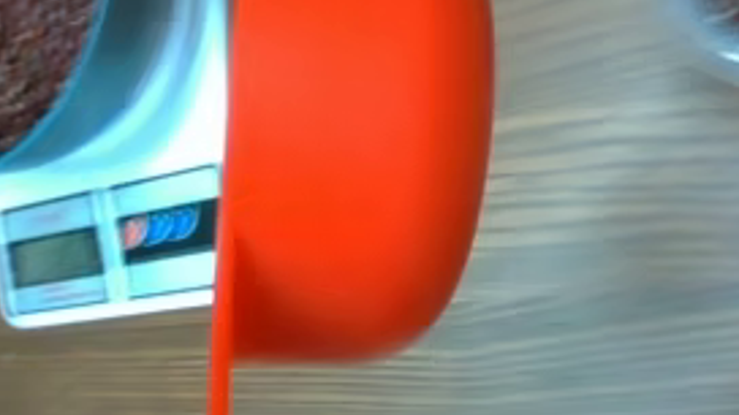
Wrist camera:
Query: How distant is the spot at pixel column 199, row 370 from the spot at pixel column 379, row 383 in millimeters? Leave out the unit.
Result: 92
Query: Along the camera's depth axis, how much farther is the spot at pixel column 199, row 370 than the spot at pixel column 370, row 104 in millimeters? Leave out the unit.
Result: 318
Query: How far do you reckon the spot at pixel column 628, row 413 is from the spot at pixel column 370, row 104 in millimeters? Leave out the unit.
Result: 279
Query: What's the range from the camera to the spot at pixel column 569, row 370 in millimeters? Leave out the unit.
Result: 353
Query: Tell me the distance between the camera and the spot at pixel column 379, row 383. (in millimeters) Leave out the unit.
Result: 381
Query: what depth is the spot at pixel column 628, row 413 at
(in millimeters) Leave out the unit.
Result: 344
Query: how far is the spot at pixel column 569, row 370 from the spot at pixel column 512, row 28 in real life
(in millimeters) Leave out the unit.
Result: 139
